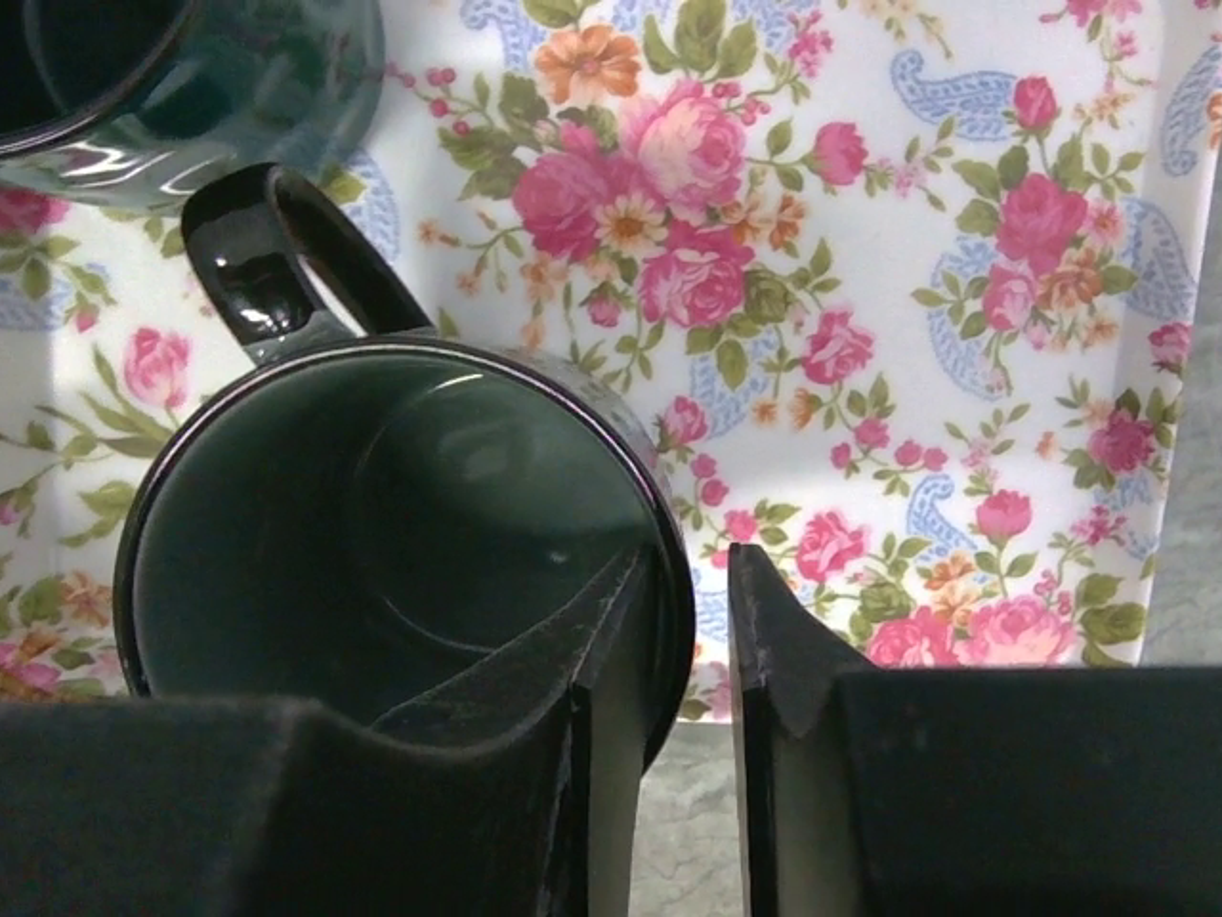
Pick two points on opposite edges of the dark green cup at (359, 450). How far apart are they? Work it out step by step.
Actual span ≈ 7.3 cm
Opposite edges: (183, 427), (664, 490)
Span in pixels = sqrt((664 - 183)^2 + (490 - 427)^2) = 485 px
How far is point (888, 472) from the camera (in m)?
0.226
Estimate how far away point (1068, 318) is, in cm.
22.5
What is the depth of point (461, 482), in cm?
18.7
